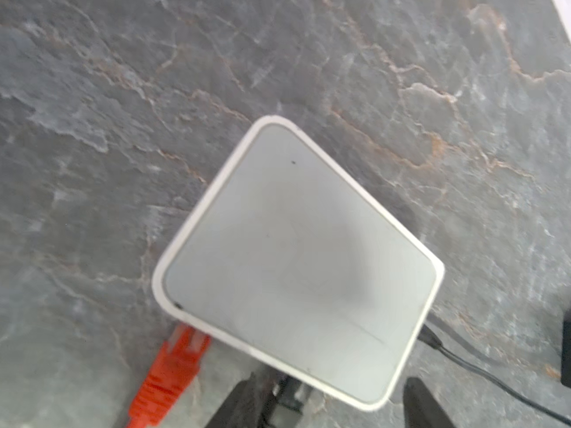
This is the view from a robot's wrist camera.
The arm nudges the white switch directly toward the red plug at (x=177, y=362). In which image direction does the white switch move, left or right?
Left
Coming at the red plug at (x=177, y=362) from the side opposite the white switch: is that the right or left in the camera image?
Left
